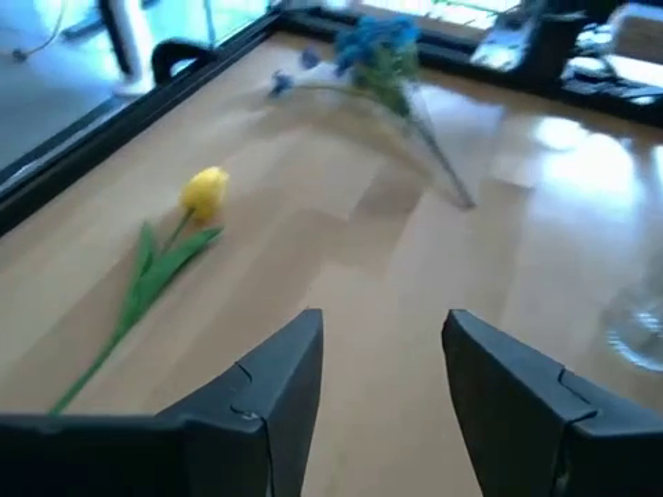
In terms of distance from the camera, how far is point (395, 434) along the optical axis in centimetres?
26.6

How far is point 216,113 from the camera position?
483mm

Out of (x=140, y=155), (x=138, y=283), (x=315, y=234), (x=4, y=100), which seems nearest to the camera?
(x=138, y=283)

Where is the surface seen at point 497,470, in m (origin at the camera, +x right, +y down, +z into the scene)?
(0.027, 0.036, 0.071)

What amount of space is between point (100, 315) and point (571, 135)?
496 mm

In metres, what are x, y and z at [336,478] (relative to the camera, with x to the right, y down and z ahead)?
(0.003, 0.129, 0.248)

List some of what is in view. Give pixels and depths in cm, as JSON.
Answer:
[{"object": "yellow flower", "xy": [206, 193], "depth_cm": 36.1}, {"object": "blue spray", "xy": [376, 50], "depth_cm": 50.9}]

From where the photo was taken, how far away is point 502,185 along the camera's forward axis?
0.430 meters

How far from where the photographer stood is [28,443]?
0.035 m

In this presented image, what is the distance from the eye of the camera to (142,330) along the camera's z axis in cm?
30.3

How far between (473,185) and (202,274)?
26.2 cm

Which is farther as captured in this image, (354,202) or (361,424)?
(354,202)

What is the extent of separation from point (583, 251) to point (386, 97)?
0.262m

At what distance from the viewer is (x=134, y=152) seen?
1.418ft

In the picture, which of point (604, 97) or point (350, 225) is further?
point (604, 97)

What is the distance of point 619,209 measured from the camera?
1.366 feet

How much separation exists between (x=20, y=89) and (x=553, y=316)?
2448 mm

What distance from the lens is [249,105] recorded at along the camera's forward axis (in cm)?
49.7
